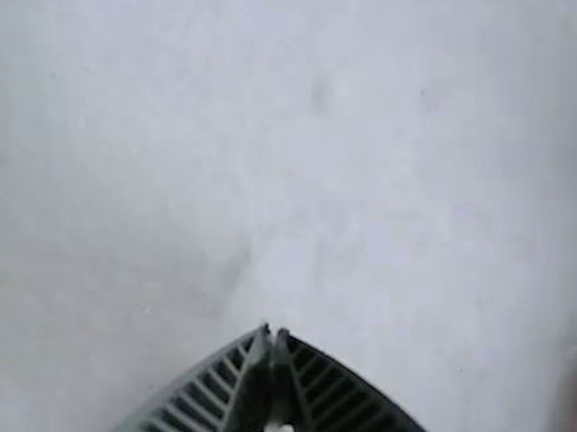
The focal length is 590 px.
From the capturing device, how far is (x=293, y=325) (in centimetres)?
14.7

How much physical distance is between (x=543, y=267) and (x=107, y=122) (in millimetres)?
114

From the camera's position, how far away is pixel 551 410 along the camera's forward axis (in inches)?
5.77

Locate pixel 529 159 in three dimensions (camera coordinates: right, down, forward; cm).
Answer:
(6.0, -1.4, 14.8)

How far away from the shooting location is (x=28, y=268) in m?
0.148

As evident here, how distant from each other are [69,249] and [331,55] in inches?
3.20

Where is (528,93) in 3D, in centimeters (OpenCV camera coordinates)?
(6.0, -3.1, 14.8)

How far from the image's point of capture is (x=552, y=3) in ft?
0.489

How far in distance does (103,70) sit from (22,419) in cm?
8.9

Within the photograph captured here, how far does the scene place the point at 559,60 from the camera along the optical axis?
0.488 ft

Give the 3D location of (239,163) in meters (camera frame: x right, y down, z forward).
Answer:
(-0.012, -0.013, 0.148)

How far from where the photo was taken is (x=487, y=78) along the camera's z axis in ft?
0.487

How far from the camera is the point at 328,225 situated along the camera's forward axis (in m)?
0.148

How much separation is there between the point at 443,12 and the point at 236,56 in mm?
53

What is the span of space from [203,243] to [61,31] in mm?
63

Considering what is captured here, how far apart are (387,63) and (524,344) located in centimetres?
7.8

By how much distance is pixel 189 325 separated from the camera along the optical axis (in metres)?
0.147

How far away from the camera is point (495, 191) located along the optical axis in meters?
0.148
